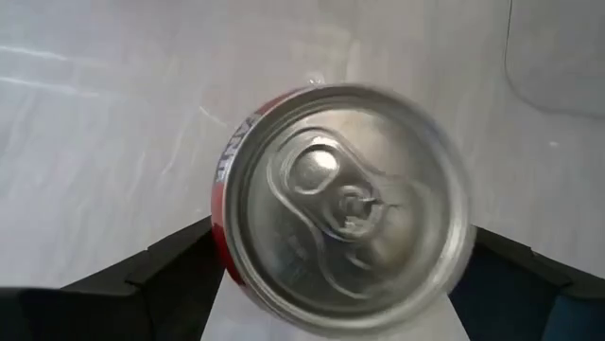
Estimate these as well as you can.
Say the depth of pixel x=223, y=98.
18.8 centimeters

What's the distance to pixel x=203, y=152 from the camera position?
18.4 centimeters

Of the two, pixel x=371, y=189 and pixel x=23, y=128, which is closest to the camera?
Pixel x=371, y=189

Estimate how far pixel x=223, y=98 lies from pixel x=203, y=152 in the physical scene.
3.6 centimeters

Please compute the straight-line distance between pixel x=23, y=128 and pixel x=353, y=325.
21.7 centimeters

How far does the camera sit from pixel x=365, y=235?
7.5 centimeters

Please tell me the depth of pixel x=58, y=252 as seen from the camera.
17.4 centimeters

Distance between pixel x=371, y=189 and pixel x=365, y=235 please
1.1 centimeters

